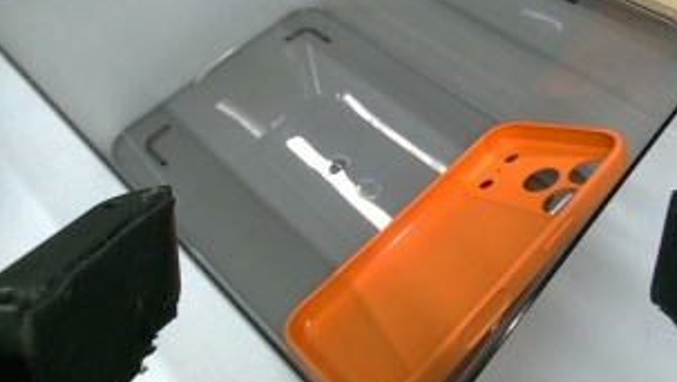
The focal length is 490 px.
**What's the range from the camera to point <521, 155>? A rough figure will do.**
24 cm

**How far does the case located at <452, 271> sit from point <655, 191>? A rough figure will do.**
12 cm

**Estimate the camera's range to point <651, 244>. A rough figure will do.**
22 cm

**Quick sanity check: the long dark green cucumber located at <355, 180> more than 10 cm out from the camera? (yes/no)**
Long dark green cucumber not visible

